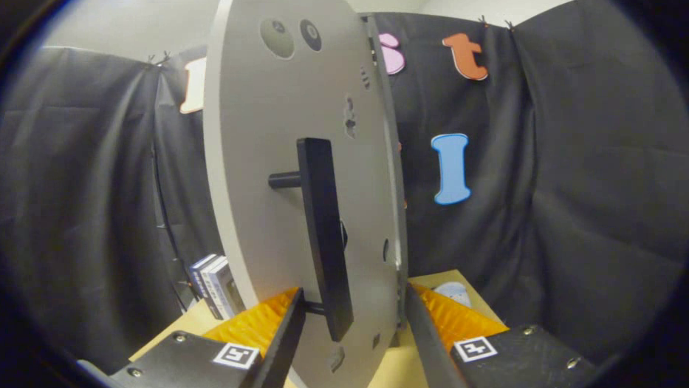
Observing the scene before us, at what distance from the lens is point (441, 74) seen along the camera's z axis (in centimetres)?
78.7

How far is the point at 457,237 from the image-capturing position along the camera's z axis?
2.908 feet

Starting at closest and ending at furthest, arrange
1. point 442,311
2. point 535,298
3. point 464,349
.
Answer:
point 464,349
point 442,311
point 535,298

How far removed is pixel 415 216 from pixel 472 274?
0.423 m

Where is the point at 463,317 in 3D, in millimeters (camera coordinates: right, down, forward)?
(60, 72, 97)

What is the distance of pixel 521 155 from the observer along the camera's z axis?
78.4 cm

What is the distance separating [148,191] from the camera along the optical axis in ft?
2.634

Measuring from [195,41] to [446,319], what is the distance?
1318 millimetres

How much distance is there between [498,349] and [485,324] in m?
0.031

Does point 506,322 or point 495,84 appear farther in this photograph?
point 506,322

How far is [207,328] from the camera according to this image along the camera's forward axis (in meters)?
0.615

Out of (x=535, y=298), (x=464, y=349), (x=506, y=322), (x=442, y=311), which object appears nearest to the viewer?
(x=464, y=349)

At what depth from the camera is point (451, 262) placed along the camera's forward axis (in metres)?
0.909

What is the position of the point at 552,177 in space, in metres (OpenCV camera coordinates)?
(0.819, -0.077, 0.691)

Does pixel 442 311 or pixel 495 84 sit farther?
pixel 495 84

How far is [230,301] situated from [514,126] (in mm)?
1272

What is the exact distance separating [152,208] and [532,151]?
165.0cm

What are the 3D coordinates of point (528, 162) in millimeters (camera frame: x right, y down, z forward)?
(749, -152, 774)

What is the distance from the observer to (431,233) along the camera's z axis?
89.7cm

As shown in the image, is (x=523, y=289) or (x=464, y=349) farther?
(x=523, y=289)

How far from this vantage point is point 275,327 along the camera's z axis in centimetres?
9.8

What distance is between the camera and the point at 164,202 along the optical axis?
0.852 metres

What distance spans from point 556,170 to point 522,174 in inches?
6.26
